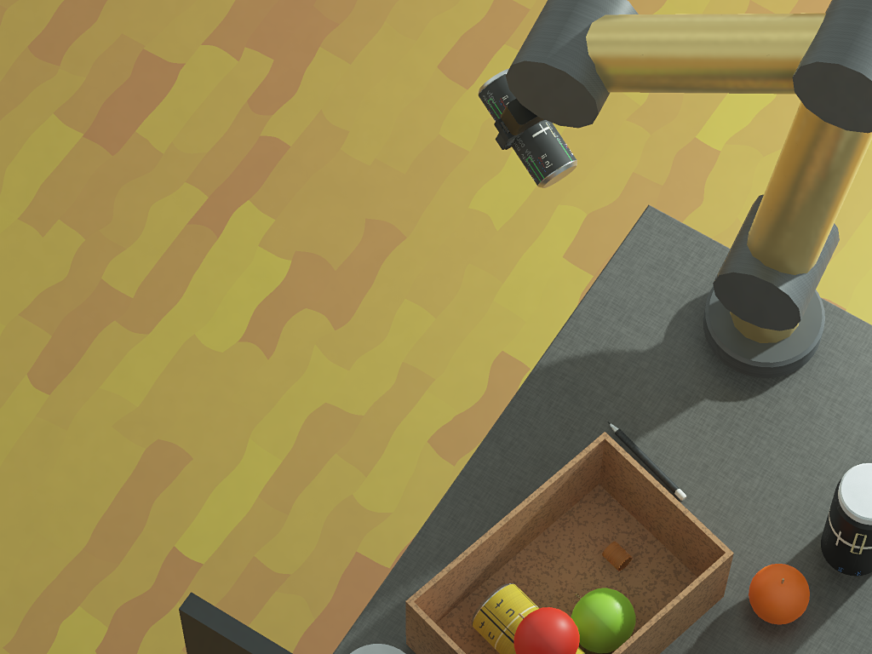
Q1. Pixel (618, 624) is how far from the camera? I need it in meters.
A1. 3.18 m.

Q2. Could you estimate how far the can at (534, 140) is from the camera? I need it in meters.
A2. 3.28 m.

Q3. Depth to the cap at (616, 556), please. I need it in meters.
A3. 3.27 m.

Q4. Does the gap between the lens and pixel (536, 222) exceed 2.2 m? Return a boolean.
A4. True

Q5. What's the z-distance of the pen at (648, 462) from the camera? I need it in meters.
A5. 3.34 m.

